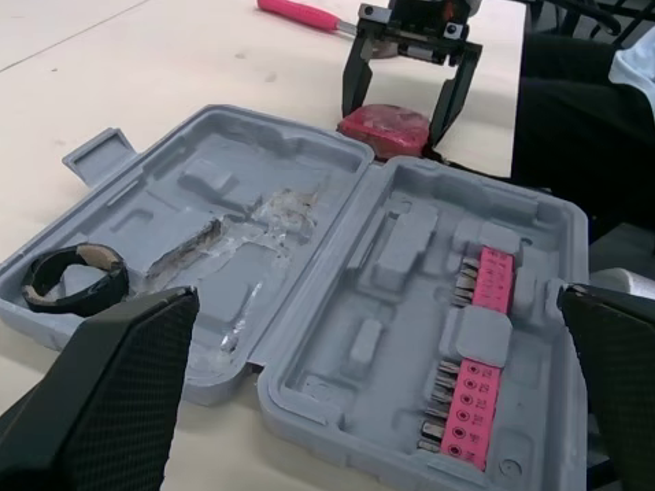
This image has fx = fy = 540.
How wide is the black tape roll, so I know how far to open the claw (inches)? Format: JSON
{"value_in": 1.7}
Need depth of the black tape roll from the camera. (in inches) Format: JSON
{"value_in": 9.5}
